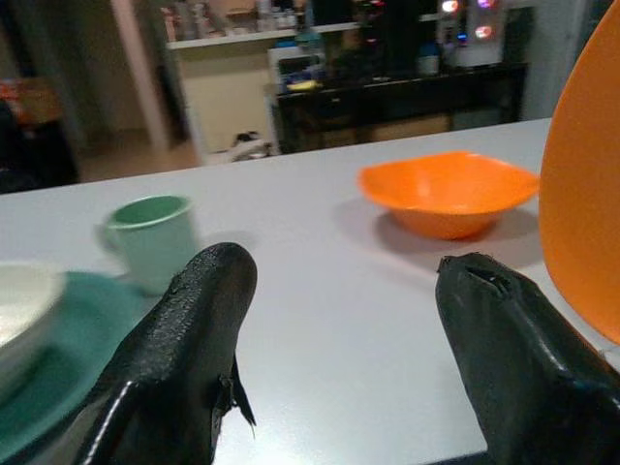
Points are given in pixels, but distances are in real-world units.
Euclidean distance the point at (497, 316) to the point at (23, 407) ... 294 mm
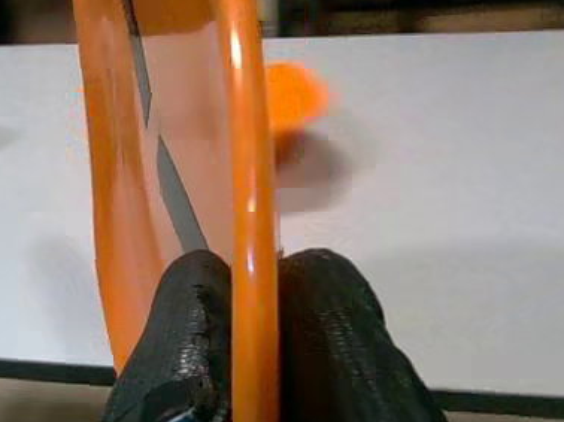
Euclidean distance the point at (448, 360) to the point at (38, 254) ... 264 mm
